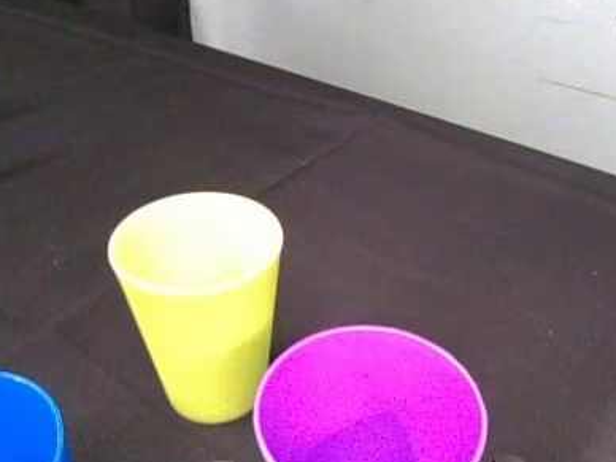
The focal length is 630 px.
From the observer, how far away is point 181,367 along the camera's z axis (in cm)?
24.0

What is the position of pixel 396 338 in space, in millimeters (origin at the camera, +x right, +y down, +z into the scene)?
(28, 34, 194)

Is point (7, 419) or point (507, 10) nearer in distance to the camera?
point (7, 419)

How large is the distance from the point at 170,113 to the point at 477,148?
0.805 feet

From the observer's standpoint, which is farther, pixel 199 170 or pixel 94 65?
pixel 94 65

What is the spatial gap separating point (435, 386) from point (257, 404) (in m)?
0.056

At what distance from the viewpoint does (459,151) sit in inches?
18.33

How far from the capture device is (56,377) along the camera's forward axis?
0.939 feet

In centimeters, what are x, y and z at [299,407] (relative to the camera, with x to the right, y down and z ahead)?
(-0.3, 5.7, 19.9)

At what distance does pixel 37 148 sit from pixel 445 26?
503 mm

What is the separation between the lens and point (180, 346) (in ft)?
0.755

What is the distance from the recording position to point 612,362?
292 millimetres

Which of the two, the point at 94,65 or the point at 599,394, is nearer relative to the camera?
the point at 599,394

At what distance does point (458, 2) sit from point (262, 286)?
2.031ft

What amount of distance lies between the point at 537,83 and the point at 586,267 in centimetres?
42.2

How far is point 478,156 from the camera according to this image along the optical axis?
1.505ft

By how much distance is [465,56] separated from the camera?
0.762 meters

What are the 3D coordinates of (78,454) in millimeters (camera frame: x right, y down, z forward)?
(-94, 92, 251)

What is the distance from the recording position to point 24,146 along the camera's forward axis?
0.472 meters

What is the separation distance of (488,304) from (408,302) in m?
0.042

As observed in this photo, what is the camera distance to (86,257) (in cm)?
36.0

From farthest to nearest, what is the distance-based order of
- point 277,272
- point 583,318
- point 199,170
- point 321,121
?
point 321,121, point 199,170, point 583,318, point 277,272

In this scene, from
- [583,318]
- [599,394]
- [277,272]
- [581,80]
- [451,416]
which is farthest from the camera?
[581,80]
